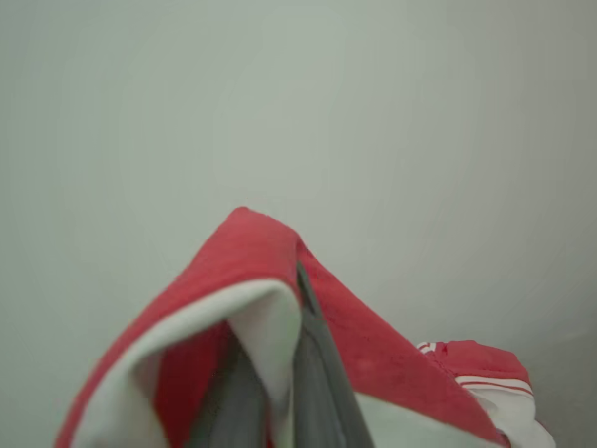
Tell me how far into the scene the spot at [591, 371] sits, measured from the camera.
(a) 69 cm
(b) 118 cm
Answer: a
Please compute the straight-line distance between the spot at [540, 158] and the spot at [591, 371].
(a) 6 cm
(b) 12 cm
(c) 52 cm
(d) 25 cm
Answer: c
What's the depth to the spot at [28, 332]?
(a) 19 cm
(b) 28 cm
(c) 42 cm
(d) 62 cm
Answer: d
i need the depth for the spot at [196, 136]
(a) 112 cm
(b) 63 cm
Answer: b
